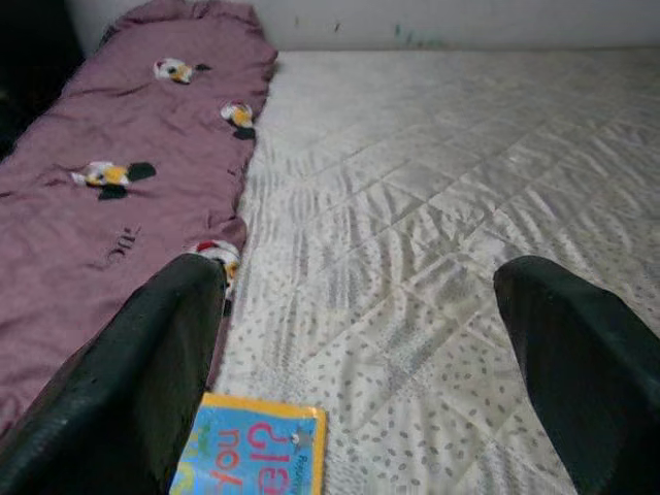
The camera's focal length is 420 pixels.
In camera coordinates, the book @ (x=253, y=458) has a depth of 15.3 inches.
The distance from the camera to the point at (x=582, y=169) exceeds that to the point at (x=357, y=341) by 11.2 inches.
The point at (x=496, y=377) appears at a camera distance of 18.2 inches.
